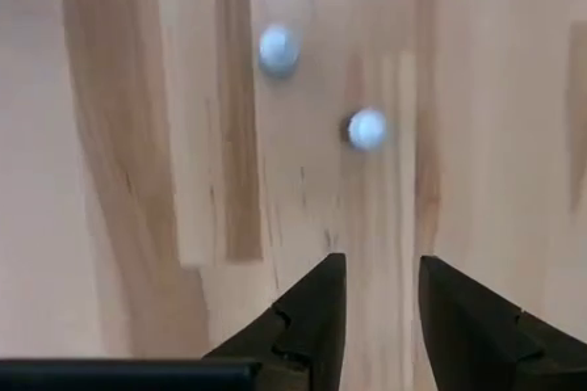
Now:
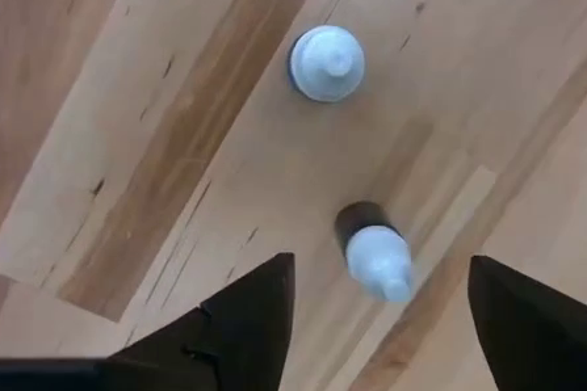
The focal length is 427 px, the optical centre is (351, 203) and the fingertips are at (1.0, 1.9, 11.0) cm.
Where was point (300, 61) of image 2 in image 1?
[264, 58]
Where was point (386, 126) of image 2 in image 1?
[333, 65]
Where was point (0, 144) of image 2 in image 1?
[156, 196]
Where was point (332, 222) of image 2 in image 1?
[338, 134]
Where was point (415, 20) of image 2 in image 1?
[311, 0]
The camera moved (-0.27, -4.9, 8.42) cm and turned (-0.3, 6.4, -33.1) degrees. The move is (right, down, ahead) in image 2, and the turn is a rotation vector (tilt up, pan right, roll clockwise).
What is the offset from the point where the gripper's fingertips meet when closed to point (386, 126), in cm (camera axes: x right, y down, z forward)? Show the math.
Same point in image 1: (333, 65)
Lens distortion: small
Without the rotation = (333, 65) rotated by (0.3, -6.4, 33.1) degrees = (367, 62)
Shift in y = 62 - 126 = -64 px
Pixels from centre = 62 - 203 = -141 px
Depth = (focal length * move down - pixels from centre * move ahead) / shift = (427 * (-4.9) - (-141) * 8.42) / (-64) = (-2092.3 - (-1187.22)) / (-64) = -905.08 / (-64) = 14.1 cm
Right of the camera = (x - centre x) * depth / focal length = (386 - 351) * 14.1 / 427 = 1.2 cm
Down from the camera = (y - centre y) * depth / focal length = (126 - 203) * 14.1 / 427 = -2.5 cm
From the fingertips = (right, down, depth) - fingertips = (1.2, -2.5, 14.1) - (1.0, 1.9, 11.0) = (0.2, -4.4, 3.1) cm
If I closed now, would that point be between the fingertips? no
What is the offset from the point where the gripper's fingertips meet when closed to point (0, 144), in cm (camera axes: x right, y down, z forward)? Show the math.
Same point in image 1: (156, 196)
Lens distortion: small
Without the rotation = (156, 196) rotated by (0.3, -6.4, 33.1) degrees = (137, 68)
Shift in x = 137 - 0 = 137 px
Pixels from centre = 137 - 351 = -214 px
Depth = (focal length * move right - pixels from centre * move ahead) / shift = (427 * (-0.27) - (-214) * 8.42) / 137 = (-115.29 - (-1801.88)) / 137 = 1686.59 / 137 = 12.3 cm
Right of the camera ~ -10.3 cm
Down from the camera ~ -1.7 cm
From the fingertips = (right, down, depth) - fingertips = (-10.3, -1.7, 12.3) - (1.0, 1.9, 11.0) = (-11.3, -3.6, 1.3) cm
If I closed now, would that point be between the fingertips? no
